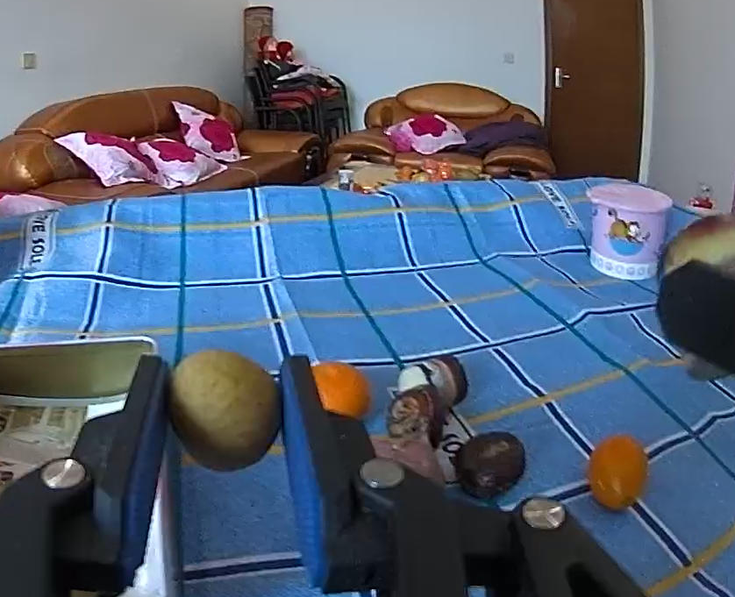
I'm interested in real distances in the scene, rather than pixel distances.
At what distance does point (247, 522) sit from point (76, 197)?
2.048 meters

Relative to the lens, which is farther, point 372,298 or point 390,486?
point 372,298

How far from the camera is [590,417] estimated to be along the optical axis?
0.325 meters

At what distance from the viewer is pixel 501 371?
1.233ft

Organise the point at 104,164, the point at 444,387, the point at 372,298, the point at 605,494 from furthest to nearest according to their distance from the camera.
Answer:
the point at 104,164 → the point at 372,298 → the point at 444,387 → the point at 605,494

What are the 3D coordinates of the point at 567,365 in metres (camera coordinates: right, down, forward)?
(0.152, 0.051, 0.380)

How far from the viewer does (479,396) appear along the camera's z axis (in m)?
0.349

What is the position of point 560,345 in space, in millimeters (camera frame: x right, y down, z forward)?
(154, 39, 405)

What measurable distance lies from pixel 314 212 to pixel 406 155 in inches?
115.78

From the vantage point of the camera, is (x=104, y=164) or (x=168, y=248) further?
(x=104, y=164)

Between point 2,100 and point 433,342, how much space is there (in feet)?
8.718

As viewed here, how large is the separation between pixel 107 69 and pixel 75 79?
11.06 inches

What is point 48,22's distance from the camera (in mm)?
2226

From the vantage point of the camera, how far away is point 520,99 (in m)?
4.029

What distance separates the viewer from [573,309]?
0.444 meters

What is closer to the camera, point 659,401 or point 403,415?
point 403,415

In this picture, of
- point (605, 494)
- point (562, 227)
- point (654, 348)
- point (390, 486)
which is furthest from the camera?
point (562, 227)

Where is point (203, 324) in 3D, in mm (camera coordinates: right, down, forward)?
(-131, 22, 418)

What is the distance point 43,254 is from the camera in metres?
0.457

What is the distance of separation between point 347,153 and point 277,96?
2.866 feet

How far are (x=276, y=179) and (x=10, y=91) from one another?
158.7 centimetres

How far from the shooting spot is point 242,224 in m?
0.536

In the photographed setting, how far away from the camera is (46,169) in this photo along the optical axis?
6.719ft
